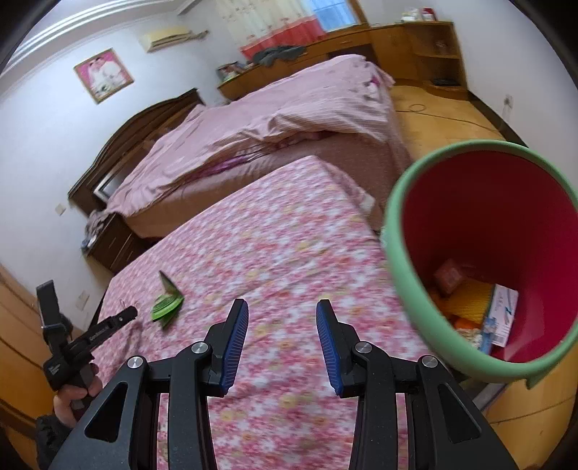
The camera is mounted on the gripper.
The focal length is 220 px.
Need the closer of the cloth @ (x=271, y=253) and the small red box @ (x=448, y=276) to the camera.
[A] the small red box
[B] the cloth
-> B
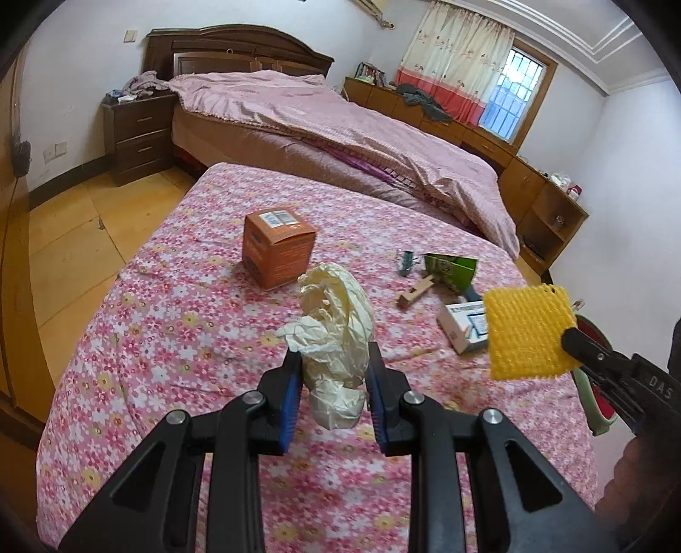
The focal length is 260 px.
Need the closer of the binder clip @ (x=404, y=262) and the flowered bedspread @ (x=170, y=323) to the camera.
[A] the binder clip
[B] the flowered bedspread
-> B
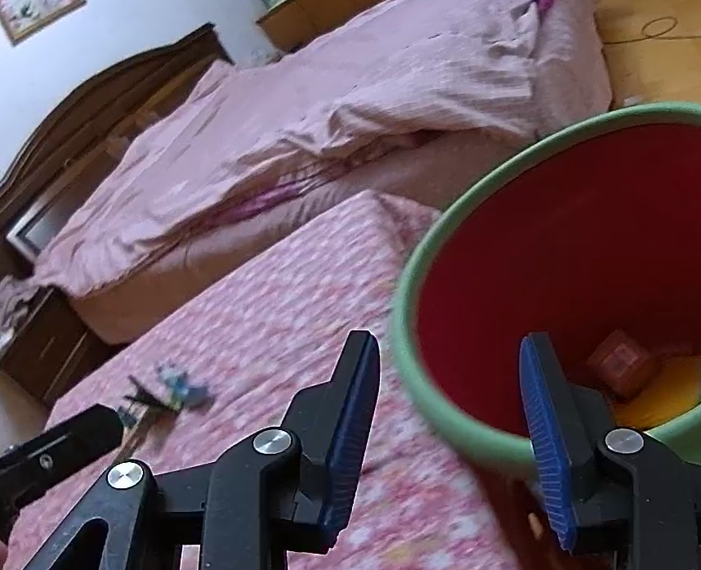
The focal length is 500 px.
Need the closer of the small reddish box @ (x=619, y=362) and the spot at pixel (x=149, y=31) to the camera.
[A] the small reddish box @ (x=619, y=362)
[B] the spot at pixel (x=149, y=31)
-> A
